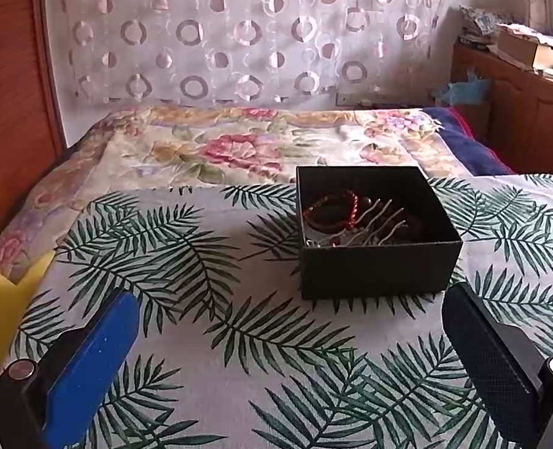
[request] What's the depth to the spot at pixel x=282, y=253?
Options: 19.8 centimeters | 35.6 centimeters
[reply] 35.6 centimeters
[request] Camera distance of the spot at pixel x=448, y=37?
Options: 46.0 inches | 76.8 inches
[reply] 76.8 inches
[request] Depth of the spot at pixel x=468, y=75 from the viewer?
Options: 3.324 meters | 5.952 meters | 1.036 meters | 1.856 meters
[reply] 1.856 meters
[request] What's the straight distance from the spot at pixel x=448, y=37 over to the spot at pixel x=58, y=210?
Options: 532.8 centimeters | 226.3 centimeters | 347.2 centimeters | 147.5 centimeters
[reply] 226.3 centimeters
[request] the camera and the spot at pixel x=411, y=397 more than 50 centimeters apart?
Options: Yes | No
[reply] No
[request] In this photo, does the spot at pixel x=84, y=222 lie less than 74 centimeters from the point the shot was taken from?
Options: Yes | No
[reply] Yes
